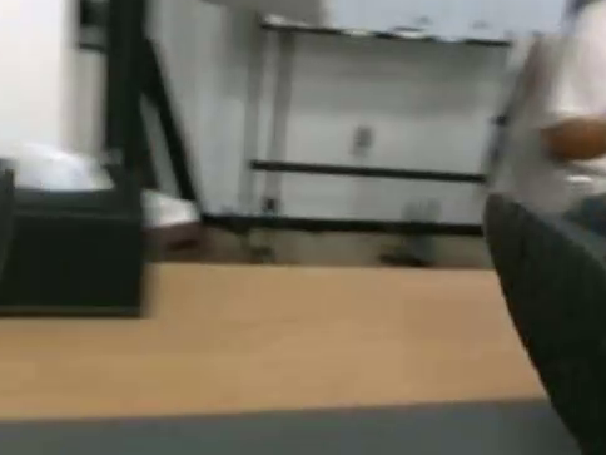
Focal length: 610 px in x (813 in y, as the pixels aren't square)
What's the z-distance of the spot at pixel (366, 364) from the camera?
0.64 metres
1 metre — is the spot at pixel (377, 321) closer than that to the camera? True or false?
True
Depth of the spot at pixel (550, 104) from the viewer?
2.21 metres
In this picture, how far from the camera is the spot at pixel (589, 33)?
2.17 metres
